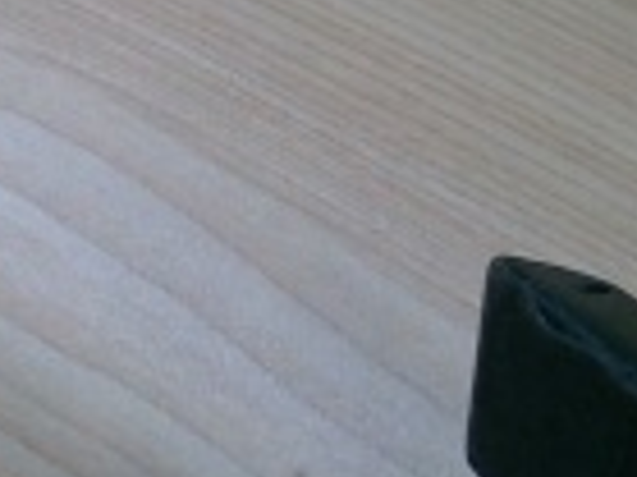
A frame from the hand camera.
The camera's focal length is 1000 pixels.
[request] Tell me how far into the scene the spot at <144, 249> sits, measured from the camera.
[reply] About 6.2 in
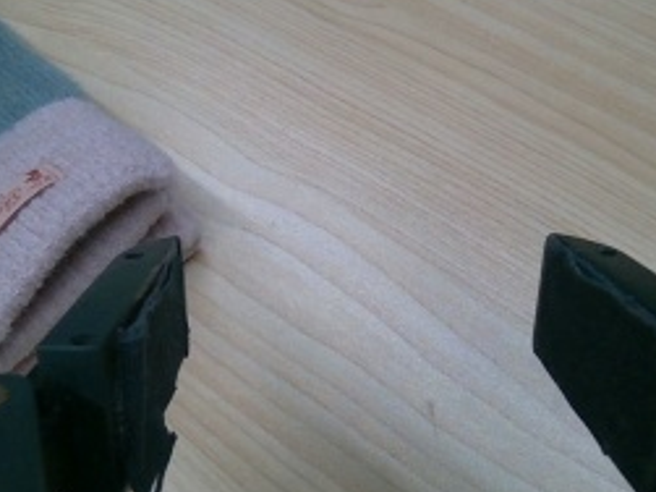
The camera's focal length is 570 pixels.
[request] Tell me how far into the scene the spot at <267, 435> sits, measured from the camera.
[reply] About 6.1 in
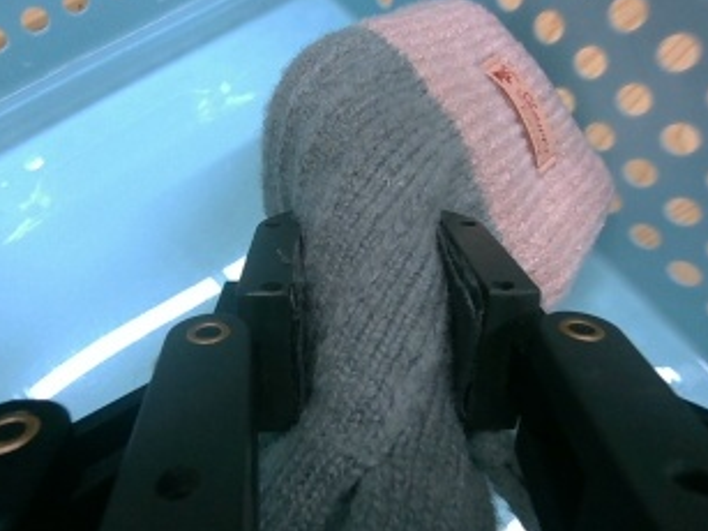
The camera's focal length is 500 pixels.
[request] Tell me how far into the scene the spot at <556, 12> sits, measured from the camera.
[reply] About 5.3 in
